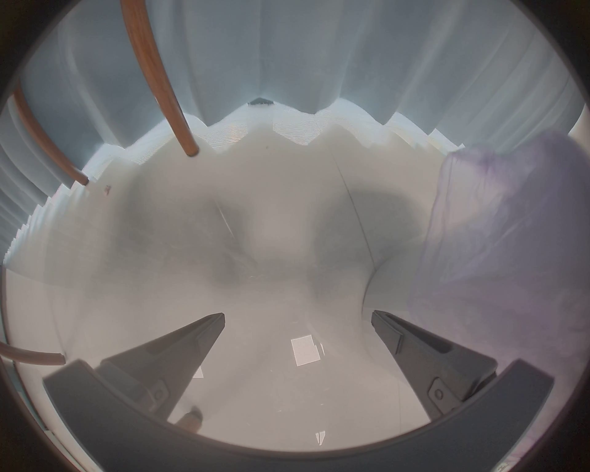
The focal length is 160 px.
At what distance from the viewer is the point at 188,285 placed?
0.179 metres

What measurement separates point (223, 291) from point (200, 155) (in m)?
0.246

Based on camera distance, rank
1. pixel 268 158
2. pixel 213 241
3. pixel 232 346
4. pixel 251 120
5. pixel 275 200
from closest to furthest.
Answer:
pixel 232 346 → pixel 213 241 → pixel 275 200 → pixel 268 158 → pixel 251 120

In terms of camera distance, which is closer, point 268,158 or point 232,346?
point 232,346

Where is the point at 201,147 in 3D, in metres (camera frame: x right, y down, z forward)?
(-0.180, -0.172, 0.257)

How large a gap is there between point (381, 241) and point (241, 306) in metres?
0.227

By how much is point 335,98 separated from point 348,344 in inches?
19.02

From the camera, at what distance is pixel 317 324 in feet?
0.601

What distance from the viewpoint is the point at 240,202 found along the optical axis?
0.227 m

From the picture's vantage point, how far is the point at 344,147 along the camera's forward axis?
0.308 meters

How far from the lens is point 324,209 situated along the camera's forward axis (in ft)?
0.787

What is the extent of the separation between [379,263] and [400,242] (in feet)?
0.213

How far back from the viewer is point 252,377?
0.151 metres

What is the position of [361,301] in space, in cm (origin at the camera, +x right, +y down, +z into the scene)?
(9.0, 9.0, 20.0)

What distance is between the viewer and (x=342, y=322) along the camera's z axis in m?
0.187

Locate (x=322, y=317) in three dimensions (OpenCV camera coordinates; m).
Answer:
(0.034, 0.103, 0.187)

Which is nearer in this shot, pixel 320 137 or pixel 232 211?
pixel 232 211

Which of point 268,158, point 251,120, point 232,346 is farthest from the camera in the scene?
point 251,120

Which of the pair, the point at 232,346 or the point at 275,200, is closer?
the point at 232,346

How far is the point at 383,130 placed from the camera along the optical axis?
376 millimetres

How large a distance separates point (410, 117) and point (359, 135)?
238 mm

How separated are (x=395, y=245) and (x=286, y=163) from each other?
0.765 feet

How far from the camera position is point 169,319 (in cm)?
16.1
